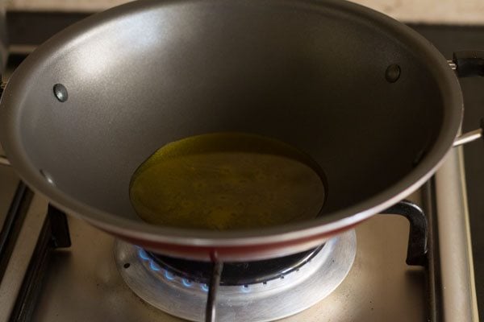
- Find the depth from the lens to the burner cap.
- 61.8 cm.
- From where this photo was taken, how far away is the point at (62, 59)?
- 64.1 cm.
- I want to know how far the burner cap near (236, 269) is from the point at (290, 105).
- 14.0 cm.
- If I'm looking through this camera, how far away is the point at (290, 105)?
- 70.8 cm.
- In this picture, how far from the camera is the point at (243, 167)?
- 70.1 cm.
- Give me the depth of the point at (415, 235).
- 63.4 cm.
